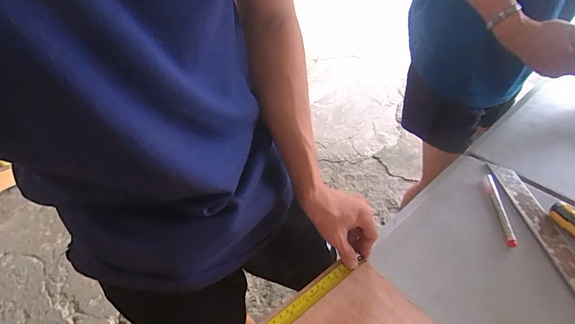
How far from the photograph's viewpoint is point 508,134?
705 millimetres

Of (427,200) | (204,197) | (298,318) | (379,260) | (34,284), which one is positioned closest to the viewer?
(204,197)

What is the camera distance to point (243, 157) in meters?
0.358

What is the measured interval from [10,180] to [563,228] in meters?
2.341

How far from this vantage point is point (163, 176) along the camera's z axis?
260mm

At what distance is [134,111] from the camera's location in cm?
22.1

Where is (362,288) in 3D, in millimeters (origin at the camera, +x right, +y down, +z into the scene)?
(101, 168, 420)

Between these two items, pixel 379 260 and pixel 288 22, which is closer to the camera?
pixel 288 22

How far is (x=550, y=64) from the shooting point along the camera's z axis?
512 millimetres

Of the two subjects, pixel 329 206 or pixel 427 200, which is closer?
pixel 329 206

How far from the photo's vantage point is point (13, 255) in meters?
1.450

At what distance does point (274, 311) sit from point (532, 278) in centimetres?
92.6

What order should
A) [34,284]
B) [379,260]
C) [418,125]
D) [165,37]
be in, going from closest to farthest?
[165,37] < [379,260] < [418,125] < [34,284]

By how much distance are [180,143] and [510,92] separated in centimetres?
81.7

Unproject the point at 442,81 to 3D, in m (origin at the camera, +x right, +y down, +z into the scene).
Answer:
(0.353, -0.182, 0.710)

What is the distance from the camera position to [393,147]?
6.050 ft

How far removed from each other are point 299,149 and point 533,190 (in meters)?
0.435

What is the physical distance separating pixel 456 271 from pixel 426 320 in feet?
0.323

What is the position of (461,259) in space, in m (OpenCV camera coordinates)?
(0.253, 0.142, 0.453)

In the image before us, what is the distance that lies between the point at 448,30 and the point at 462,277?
47.6 cm

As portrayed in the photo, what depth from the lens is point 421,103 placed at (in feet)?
2.567

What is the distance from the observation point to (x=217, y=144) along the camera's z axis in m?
0.314

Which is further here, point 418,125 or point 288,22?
point 418,125
